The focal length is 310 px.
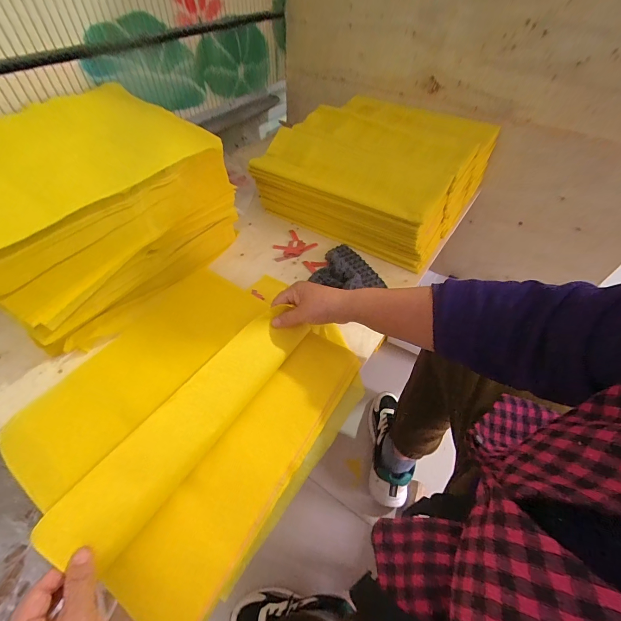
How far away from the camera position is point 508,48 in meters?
0.62

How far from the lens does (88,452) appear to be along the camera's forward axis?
37.6cm

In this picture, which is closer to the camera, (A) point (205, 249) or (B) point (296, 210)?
(A) point (205, 249)

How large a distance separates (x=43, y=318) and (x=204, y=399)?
233mm

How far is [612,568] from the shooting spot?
158 millimetres

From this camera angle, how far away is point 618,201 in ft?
2.26

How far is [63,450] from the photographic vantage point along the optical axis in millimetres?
375

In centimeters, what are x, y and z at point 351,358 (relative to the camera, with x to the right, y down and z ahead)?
(6.2, 7.1, 46.0)

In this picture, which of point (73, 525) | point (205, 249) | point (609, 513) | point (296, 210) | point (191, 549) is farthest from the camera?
point (296, 210)

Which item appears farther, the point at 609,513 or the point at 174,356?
the point at 174,356

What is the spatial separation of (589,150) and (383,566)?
88.4 cm

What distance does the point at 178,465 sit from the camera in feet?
1.12

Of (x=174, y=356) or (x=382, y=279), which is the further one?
(x=382, y=279)

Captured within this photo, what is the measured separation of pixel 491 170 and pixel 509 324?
0.61m

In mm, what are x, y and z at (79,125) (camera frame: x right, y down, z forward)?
(-349, -280, 468)

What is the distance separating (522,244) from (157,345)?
90.1 cm

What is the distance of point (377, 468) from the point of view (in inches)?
26.64

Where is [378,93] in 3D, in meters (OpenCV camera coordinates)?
(0.188, -0.596, 0.849)

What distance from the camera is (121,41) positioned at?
57.0cm

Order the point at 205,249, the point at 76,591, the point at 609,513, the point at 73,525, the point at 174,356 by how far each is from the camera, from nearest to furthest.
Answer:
the point at 609,513
the point at 76,591
the point at 73,525
the point at 174,356
the point at 205,249

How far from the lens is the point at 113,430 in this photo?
39.3cm

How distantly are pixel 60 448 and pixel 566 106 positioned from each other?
3.540ft

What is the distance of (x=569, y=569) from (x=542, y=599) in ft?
0.08
